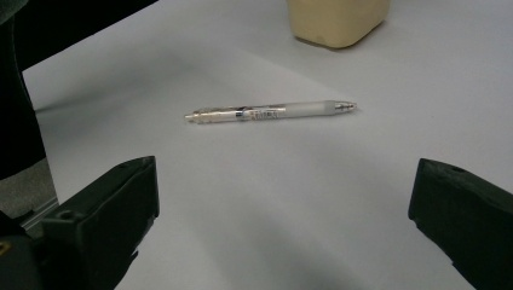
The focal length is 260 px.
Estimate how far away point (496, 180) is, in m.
0.14
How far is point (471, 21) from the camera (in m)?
0.23
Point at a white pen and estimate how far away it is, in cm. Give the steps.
Position in the image: (324, 108)
Edges: (185, 117), (355, 106)
Span in the image = √((355 - 185)² + (117 - 106)²) = 170 px
Real span ≈ 14.6 cm
Distance from the camera = focal length · real span / span in the image = 260 · 14.6 / 170 = 22.3 cm
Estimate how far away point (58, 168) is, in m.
0.26
